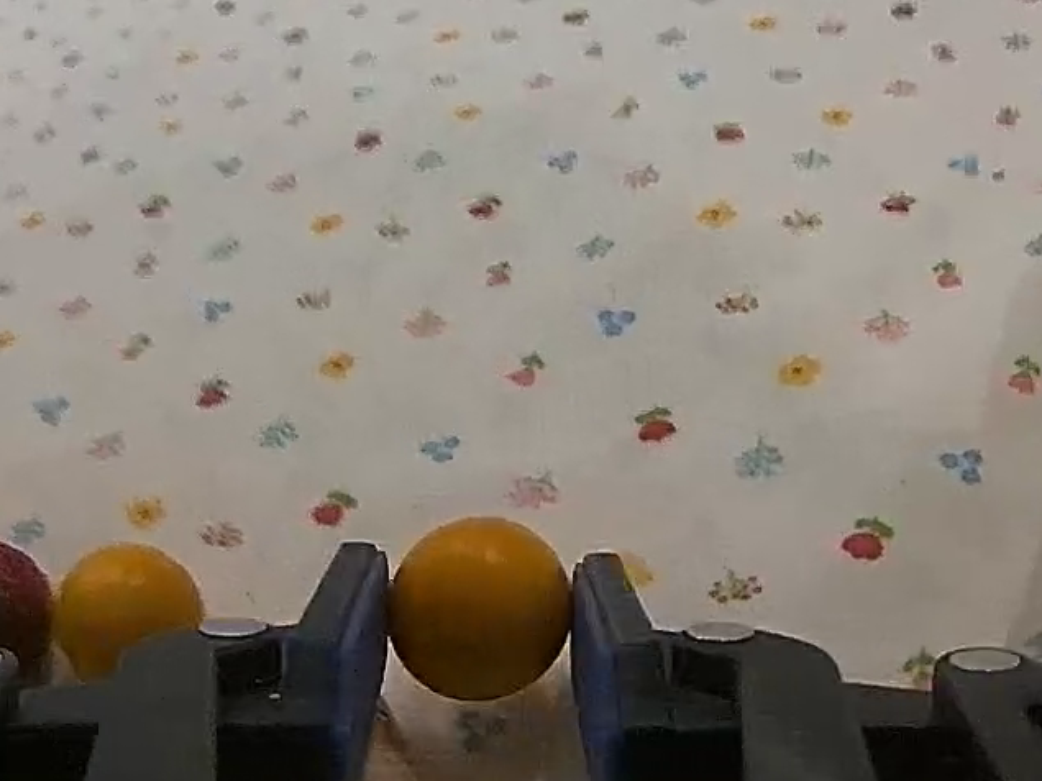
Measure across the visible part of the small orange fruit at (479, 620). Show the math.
Real size ~ 2.1 cm
Edge pixels: (479, 517), (479, 701)
Apparent size = 701 - 517 = 184 px
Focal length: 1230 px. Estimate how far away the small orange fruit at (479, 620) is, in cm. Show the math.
Distance from the camera = focal length * real size / apparent size = 1230 * 2.1 / 184 = 14.0 cm
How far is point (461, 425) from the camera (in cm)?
21.9
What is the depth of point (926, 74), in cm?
27.9
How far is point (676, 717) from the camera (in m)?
0.094
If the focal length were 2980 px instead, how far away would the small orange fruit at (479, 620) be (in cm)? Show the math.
Distance from the camera = focal length * real size / apparent size = 2980 * 2.1 / 184 = 34.0 cm
